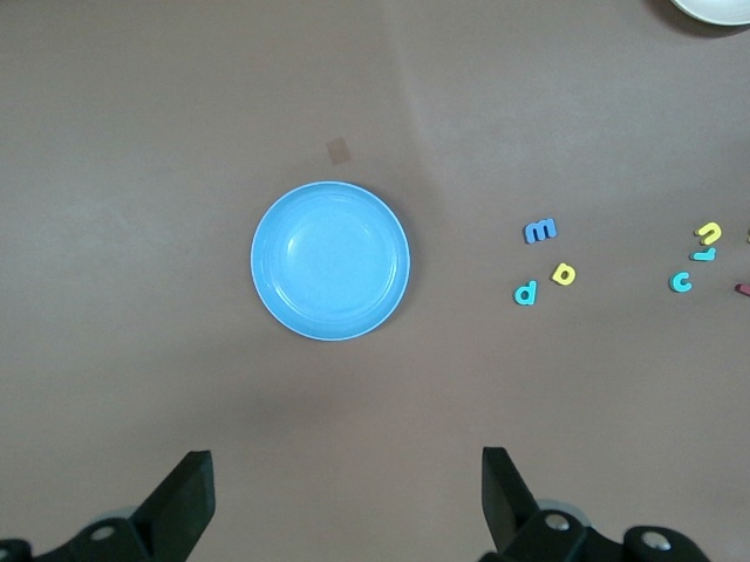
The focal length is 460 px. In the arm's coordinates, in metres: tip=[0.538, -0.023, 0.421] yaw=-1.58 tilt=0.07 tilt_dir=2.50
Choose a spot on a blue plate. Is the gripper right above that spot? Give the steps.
Blue plate: at (329, 254)
Spot straight below the gripper: (385, 286)
Offset right in the image ≈ -0.069 m
Offset up in the image ≈ 0.041 m
Image right, in the arm's axes = (cos(yaw), sin(yaw)) = (cos(-1.58), sin(-1.58)) = (-0.009, -1.000)
Image up, in the arm's axes = (-sin(yaw), cos(yaw)) = (1.000, -0.009)
Move = offset right · image right + offset up · image up = -0.069 · (-0.009, -1.000) + 0.041 · (1.000, -0.009) = (0.042, 0.069) m
Target = tip + move = (0.538, -0.023) + (0.042, 0.069) = (0.580, 0.046) m
Length of the move = √(0.042² + 0.069²) = 0.081 m
Lined up (within 0.02 m)? 0.081 ≥ 0.02, so no
